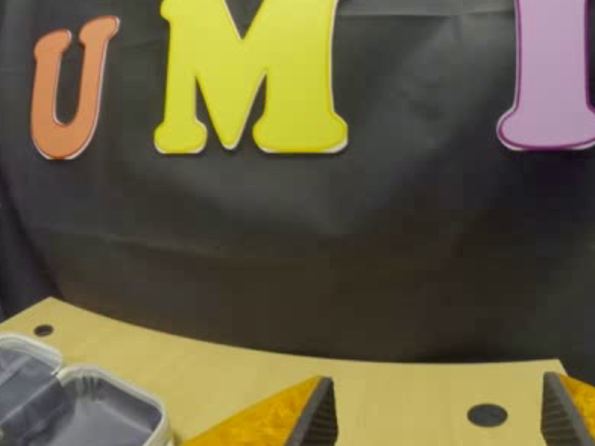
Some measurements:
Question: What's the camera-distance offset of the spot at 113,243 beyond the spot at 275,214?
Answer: Close to 13.5 centimeters.

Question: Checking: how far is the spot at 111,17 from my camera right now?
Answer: Maybe 82.7 centimeters.

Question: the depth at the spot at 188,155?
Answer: The depth is 81.9 centimeters.

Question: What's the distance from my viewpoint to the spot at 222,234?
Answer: Approximately 82.6 centimeters.

